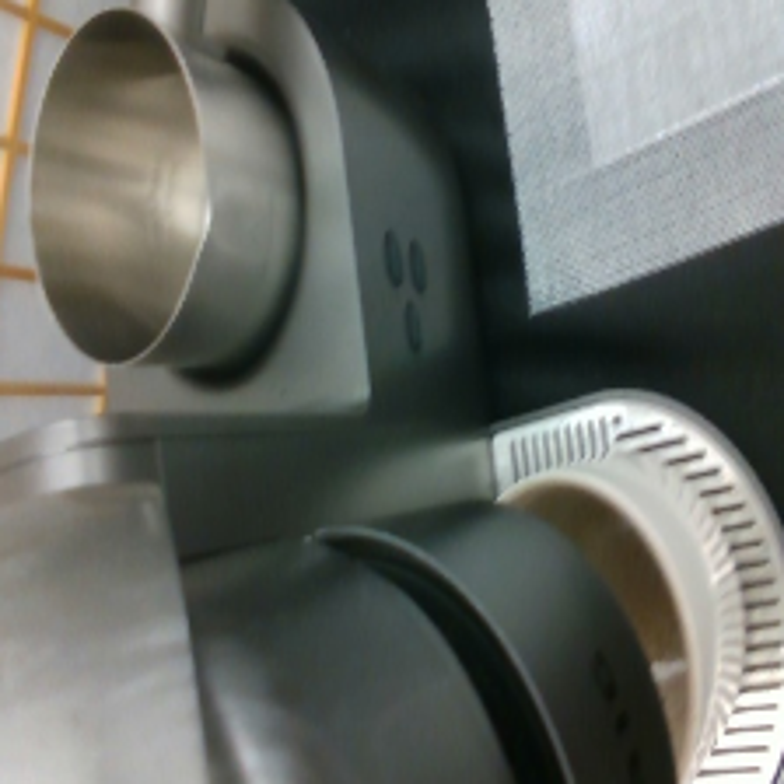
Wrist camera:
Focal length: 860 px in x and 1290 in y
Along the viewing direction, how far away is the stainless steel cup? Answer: Approx. 0.383 m.
